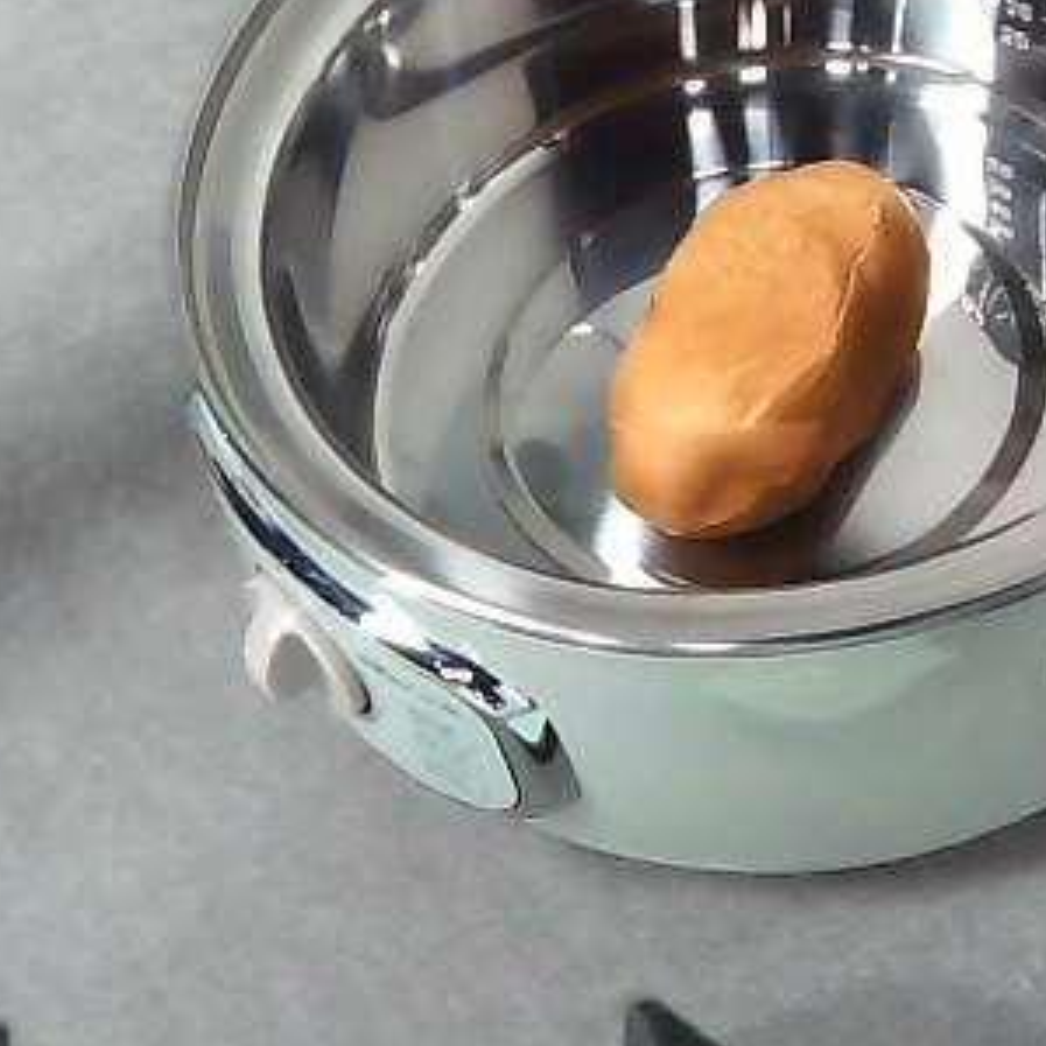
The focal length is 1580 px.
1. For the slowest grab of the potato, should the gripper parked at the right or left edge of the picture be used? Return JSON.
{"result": "left"}
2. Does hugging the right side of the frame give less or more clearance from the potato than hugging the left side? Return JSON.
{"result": "less"}
